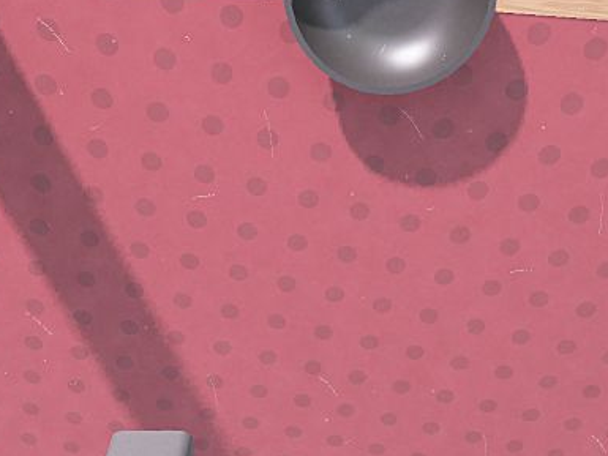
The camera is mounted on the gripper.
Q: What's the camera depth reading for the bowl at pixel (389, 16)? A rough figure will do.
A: 32 centimetres
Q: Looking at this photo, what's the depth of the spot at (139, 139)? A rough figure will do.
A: 36 centimetres
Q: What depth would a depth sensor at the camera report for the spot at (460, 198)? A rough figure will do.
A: 36 centimetres
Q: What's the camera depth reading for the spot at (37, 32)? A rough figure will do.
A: 34 centimetres
